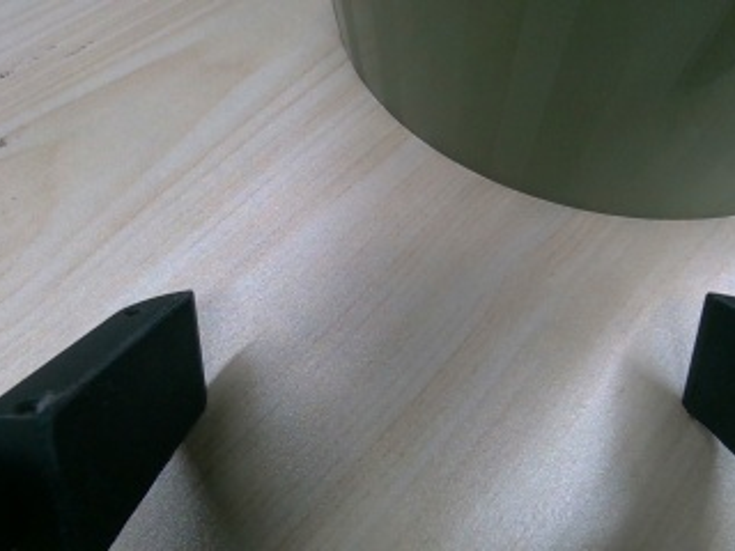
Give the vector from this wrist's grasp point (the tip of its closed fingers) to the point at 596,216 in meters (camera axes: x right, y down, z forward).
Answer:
(0.036, -0.016, 0.001)

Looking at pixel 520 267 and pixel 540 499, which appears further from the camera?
pixel 520 267

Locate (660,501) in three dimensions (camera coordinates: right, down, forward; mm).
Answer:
(52, 40, 85)

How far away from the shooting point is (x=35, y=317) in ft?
0.357

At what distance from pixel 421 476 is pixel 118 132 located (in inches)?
4.39

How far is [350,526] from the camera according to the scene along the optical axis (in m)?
0.087

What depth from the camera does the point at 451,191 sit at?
0.384 ft

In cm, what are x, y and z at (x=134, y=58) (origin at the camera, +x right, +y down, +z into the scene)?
(-6.5, -6.1, 14.4)

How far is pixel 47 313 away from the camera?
0.358 feet

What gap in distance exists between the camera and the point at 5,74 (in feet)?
0.470

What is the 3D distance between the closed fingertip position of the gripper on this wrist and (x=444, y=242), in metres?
0.009

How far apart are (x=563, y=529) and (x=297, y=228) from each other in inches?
3.17

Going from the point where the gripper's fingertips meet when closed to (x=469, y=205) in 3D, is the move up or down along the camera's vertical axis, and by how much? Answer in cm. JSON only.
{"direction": "up", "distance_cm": 1.8}

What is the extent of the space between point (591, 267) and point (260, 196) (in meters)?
0.077

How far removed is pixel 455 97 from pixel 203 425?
0.269 feet

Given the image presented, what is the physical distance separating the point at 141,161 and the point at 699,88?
0.119 m

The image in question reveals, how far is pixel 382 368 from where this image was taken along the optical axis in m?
0.099

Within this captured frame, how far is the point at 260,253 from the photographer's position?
113mm

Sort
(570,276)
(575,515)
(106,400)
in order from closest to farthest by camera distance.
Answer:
(106,400), (575,515), (570,276)

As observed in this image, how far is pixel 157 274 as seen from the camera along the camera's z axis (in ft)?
0.367

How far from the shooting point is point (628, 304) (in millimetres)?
102

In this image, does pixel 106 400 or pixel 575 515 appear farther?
pixel 575 515

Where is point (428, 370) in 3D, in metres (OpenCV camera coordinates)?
(0.012, 0.019, 0.098)

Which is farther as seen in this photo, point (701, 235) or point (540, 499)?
point (701, 235)

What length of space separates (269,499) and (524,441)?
0.156ft

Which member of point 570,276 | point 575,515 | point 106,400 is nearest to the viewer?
point 106,400

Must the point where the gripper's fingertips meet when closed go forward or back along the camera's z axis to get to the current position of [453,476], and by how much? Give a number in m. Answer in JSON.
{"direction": "back", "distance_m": 0.021}
